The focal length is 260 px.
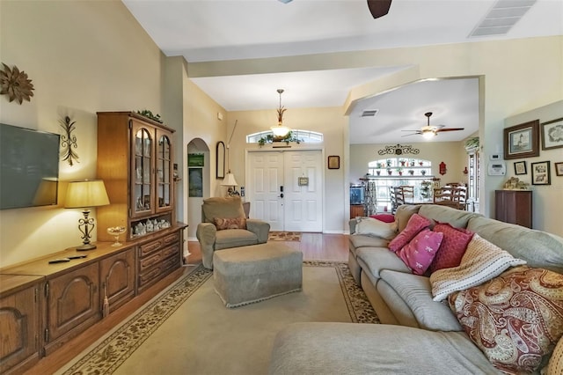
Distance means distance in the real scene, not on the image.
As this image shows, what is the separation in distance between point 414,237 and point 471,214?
0.53 meters

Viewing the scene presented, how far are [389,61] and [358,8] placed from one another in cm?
115

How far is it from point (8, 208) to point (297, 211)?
5.15 m

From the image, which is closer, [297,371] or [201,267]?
[297,371]

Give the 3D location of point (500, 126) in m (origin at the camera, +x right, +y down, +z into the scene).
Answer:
(3.34, -0.93, 3.93)

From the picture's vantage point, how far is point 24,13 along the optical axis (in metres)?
2.08

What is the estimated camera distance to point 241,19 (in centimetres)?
342

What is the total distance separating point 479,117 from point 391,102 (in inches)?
76.5

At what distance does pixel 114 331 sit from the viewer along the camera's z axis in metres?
2.14

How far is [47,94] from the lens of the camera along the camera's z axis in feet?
7.47

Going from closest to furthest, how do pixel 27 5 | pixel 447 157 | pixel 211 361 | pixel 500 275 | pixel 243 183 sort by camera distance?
pixel 500 275 → pixel 211 361 → pixel 27 5 → pixel 243 183 → pixel 447 157

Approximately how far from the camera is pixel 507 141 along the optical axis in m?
3.86

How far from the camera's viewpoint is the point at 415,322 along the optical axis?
1539 mm

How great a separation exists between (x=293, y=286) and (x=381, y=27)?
3615 millimetres

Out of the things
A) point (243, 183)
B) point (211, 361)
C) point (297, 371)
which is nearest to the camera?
point (297, 371)

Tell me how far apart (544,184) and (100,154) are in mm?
5565

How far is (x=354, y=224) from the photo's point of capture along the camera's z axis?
3.78 meters

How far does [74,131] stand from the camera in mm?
2561

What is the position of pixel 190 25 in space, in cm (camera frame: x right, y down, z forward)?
(-126, -224, 355)

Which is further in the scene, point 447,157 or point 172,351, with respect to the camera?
point 447,157

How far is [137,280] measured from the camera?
281 cm

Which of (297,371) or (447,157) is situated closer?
(297,371)

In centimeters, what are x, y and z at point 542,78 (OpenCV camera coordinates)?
(388, -162, 383)
